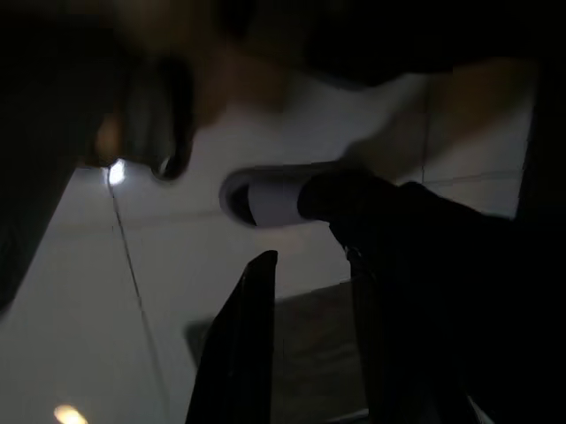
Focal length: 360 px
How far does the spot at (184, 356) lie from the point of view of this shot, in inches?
I'd say 26.8in.
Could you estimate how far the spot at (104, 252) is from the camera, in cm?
I'd estimate 59.0cm.
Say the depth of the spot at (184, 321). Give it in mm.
Its depth is about 655mm.
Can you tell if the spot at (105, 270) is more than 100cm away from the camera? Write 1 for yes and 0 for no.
0
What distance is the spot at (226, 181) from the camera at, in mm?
About 582mm from the camera.
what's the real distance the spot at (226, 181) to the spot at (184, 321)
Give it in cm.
27.7cm
